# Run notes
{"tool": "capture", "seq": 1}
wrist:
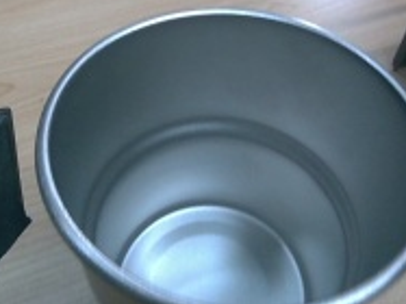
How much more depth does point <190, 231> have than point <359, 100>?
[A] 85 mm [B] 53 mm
[B]
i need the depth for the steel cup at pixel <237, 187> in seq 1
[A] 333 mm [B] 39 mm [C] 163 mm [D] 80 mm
[C]
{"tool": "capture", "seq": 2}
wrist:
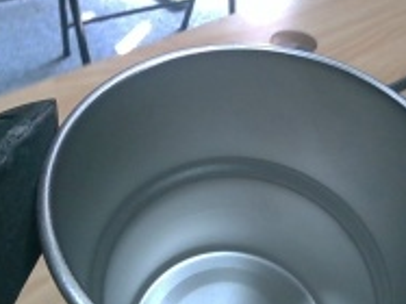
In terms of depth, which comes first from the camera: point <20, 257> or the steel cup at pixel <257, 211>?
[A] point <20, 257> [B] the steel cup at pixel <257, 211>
[A]
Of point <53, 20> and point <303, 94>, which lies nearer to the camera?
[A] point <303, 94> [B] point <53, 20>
[A]
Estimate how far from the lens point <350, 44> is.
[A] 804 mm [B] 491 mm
[B]
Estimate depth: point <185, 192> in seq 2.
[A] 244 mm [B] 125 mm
[B]
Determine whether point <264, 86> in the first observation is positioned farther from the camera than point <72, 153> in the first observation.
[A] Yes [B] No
[A]
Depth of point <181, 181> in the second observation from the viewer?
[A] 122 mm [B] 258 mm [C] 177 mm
[A]
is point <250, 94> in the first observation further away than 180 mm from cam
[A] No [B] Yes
[A]
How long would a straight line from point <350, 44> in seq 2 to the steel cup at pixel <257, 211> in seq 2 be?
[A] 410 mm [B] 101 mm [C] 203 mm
[A]
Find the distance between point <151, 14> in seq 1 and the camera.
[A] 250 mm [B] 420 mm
[A]
